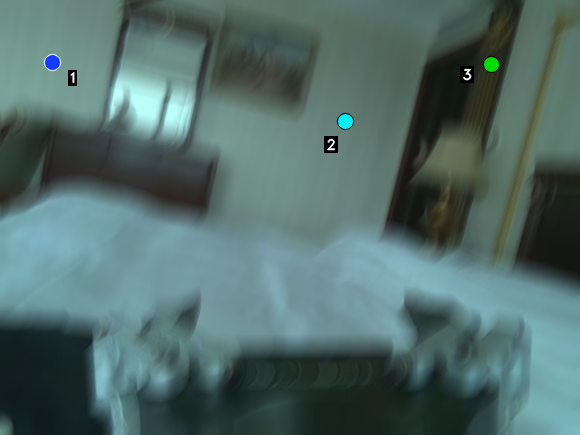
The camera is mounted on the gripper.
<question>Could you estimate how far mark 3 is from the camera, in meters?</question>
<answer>2.83</answer>
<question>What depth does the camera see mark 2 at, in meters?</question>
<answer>3.79</answer>
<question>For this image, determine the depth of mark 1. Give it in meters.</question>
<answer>3.29</answer>
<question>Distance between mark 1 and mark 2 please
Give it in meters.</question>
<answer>2.35</answer>
